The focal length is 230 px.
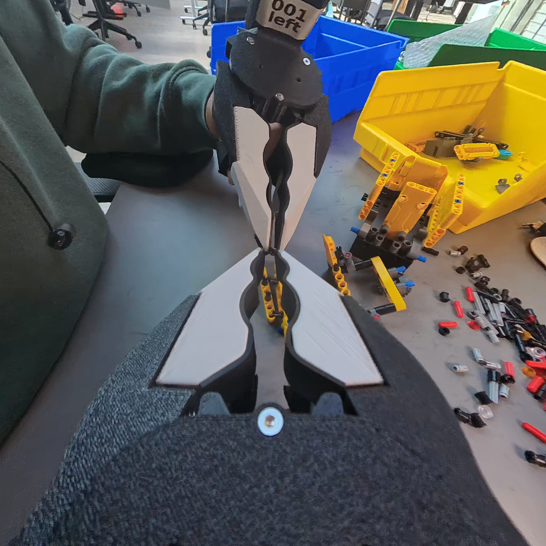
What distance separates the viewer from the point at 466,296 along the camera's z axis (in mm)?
227

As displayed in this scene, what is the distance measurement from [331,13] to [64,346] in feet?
9.34

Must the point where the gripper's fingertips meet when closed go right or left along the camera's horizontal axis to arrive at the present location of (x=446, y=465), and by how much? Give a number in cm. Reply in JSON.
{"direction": "right", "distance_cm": 3.6}

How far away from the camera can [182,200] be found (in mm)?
278

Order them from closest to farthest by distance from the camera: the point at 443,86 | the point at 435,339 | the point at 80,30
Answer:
the point at 435,339, the point at 80,30, the point at 443,86

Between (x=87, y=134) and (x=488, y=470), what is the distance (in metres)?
0.49

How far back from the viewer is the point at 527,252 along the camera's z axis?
268mm

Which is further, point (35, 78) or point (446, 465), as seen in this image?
point (35, 78)

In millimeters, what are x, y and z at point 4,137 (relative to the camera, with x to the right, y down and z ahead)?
(-163, -83, 139)

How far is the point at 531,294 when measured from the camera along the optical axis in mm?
233

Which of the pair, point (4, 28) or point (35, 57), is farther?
point (35, 57)

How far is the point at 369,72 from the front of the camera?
0.40 meters

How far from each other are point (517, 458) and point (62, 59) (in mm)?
526

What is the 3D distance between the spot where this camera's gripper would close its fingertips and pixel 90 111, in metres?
0.30

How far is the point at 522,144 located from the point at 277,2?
0.47 m

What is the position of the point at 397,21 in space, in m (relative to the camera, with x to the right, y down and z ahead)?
(0.287, -0.578, 0.525)

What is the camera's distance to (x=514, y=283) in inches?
9.43

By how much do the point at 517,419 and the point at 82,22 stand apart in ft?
16.28

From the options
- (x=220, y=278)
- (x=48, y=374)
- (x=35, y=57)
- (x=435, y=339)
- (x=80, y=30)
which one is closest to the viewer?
(x=220, y=278)

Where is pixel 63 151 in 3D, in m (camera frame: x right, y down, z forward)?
(-0.181, -0.105, 0.198)

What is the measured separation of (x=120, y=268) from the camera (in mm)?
217

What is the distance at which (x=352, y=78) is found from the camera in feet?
1.24

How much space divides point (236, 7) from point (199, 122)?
3272 mm

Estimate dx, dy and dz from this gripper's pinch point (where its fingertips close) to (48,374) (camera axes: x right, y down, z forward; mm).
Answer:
(-159, 87, 9)

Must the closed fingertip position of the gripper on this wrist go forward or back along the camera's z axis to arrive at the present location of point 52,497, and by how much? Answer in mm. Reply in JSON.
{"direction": "back", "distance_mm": 109}

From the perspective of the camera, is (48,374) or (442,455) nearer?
(442,455)

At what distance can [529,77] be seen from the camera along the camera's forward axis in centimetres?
35.4
